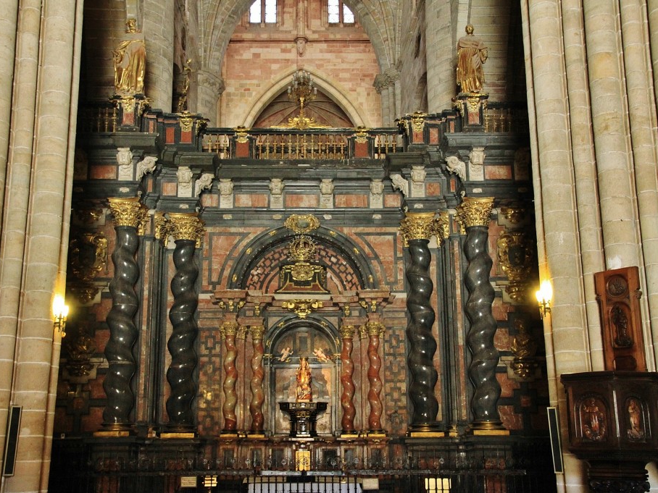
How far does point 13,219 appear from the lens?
1197 cm

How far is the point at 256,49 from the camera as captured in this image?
123 ft

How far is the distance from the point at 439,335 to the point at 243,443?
16.9ft

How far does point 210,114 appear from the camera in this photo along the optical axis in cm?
3293

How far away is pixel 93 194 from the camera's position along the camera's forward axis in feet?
61.8

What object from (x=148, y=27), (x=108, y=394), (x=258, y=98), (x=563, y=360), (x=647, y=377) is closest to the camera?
(x=647, y=377)

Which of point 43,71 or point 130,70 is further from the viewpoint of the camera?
point 130,70

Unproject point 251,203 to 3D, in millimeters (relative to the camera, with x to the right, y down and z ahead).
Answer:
(-1897, -1069, 20083)

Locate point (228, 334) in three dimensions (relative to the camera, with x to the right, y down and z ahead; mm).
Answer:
(-2373, 2073, 19310)

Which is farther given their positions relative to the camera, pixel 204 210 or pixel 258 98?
pixel 258 98

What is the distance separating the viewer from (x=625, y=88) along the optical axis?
1207cm

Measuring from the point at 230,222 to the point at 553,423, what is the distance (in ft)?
33.9

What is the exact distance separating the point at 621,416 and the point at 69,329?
41.3 feet

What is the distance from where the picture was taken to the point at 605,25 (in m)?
12.3

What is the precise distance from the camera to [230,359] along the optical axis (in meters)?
19.2

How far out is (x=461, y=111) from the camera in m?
18.9

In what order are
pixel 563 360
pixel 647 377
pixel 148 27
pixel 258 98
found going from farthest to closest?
pixel 258 98, pixel 148 27, pixel 563 360, pixel 647 377

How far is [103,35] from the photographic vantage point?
69.3ft

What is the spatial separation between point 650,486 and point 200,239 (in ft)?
40.1

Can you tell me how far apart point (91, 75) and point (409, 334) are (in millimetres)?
10388

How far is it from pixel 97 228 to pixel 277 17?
70.6ft

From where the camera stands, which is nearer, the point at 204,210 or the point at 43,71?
the point at 43,71

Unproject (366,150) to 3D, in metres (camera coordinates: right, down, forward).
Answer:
(0.92, -2.37, 20.27)
